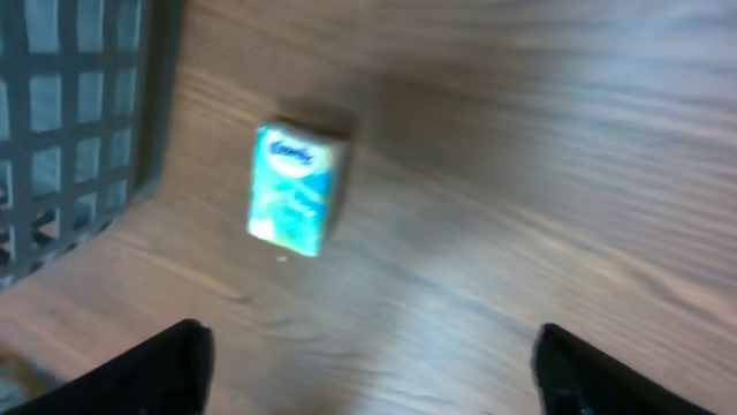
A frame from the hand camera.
Operator: How far left/right must the TCP travel to sit in line with the small teal-and-white box near (297, 189)?
Robot: left 4.3cm
Operator: How far must the end effector move forward until its tips are level with the small teal-and-white box near (297, 189)?
Robot: 13.7cm
